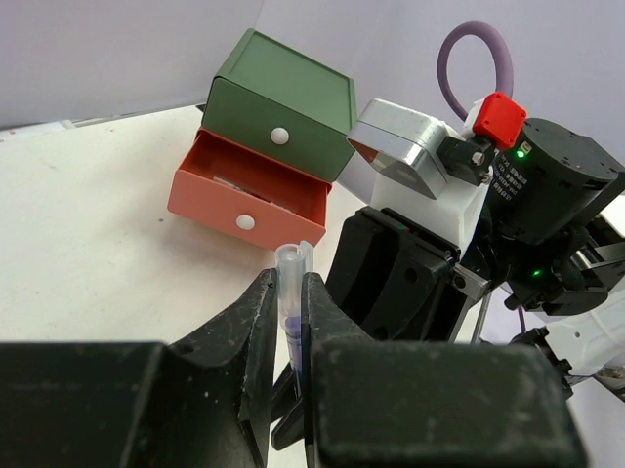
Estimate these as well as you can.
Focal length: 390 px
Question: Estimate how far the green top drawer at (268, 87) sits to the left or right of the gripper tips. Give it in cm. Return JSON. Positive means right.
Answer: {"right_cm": -4.2}

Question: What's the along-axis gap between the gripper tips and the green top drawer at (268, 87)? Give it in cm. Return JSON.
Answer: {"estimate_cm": 35.1}

